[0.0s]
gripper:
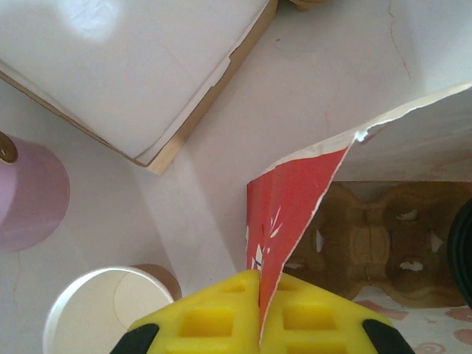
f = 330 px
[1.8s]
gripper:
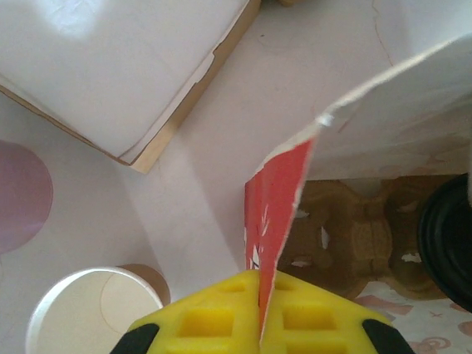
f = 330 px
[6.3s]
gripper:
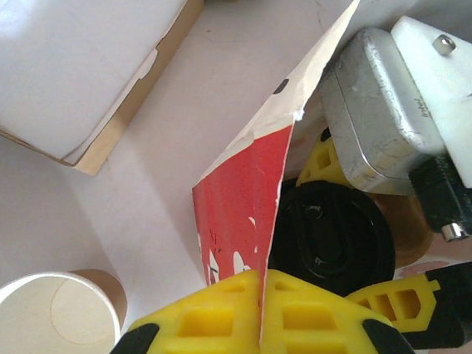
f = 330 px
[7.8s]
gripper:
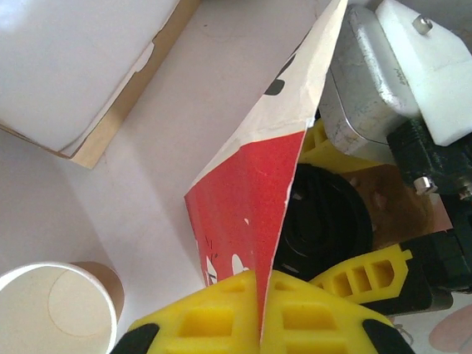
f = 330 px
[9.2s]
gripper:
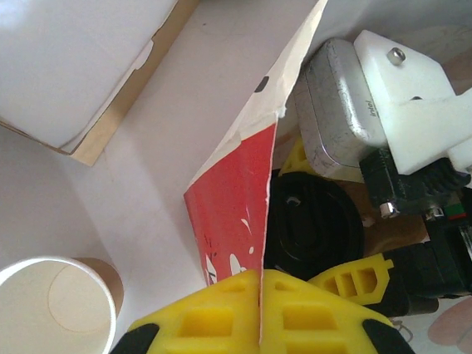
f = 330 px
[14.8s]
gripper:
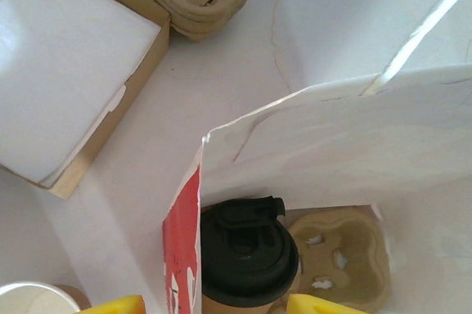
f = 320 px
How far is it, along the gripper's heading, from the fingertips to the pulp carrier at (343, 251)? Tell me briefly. 22.1 cm ahead.
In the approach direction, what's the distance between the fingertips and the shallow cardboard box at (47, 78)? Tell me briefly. Estimated 26.3 cm.
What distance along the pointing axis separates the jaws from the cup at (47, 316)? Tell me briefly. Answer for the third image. 12.1 cm or so.
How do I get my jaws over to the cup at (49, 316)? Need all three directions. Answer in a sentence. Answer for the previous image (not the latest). The move is 17.9 cm left, 16.3 cm down and 12.3 cm forward.
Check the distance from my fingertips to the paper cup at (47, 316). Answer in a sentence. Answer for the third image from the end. I estimate 27.2 cm.
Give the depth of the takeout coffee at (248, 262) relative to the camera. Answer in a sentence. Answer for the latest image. The takeout coffee at (248, 262) sits about 22.3 cm away.
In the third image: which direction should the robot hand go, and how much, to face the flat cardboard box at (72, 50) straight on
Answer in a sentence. I'd say 16.7 cm left and 4.0 cm up.
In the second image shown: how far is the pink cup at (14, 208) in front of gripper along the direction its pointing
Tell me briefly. 14.5 cm forward.
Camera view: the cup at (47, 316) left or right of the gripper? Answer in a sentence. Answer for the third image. I'm going with left.
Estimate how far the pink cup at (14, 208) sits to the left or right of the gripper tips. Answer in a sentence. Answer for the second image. That's 19.3 cm left.
